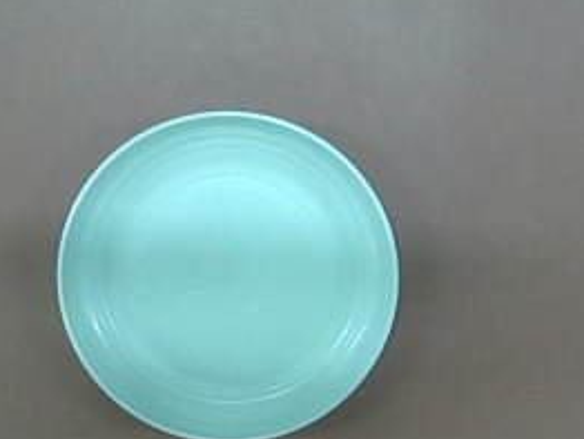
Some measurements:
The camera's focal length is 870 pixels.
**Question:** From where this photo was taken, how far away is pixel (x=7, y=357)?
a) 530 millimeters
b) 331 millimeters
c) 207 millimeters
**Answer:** a) 530 millimeters

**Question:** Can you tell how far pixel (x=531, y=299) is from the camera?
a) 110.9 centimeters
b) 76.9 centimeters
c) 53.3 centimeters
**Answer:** c) 53.3 centimeters

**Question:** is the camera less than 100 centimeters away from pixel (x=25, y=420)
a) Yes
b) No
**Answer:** a) Yes

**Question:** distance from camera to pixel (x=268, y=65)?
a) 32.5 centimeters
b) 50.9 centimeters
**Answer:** b) 50.9 centimeters

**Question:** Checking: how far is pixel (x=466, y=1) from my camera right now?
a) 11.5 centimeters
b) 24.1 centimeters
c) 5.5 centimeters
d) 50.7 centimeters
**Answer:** d) 50.7 centimeters

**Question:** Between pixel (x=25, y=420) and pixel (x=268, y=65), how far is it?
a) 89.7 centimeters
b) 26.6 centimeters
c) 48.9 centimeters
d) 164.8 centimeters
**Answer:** b) 26.6 centimeters

